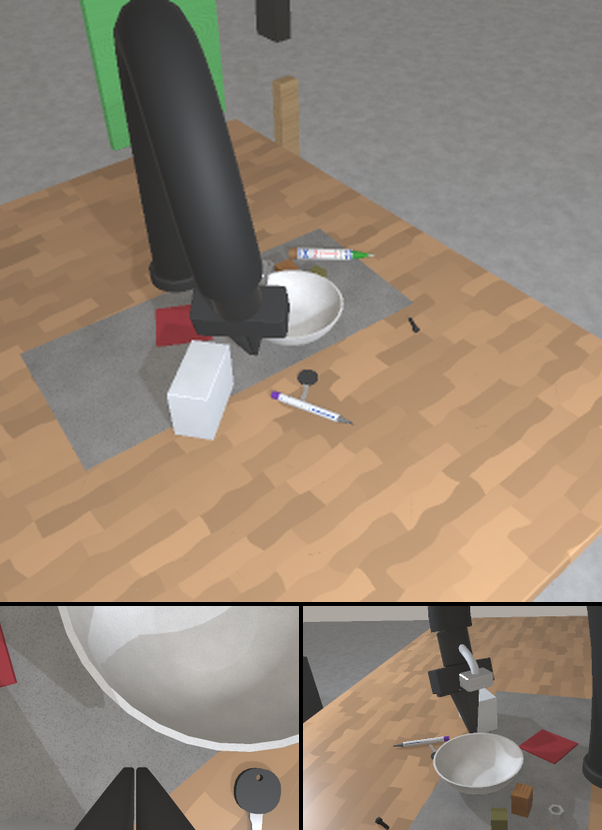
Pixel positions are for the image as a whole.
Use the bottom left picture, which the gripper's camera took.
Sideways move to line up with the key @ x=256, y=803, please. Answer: 7.1 cm right.
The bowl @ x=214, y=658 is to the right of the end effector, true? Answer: Yes.
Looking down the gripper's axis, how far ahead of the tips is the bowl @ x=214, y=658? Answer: 4.5 cm.
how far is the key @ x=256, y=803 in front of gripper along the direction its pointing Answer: 2.0 cm.
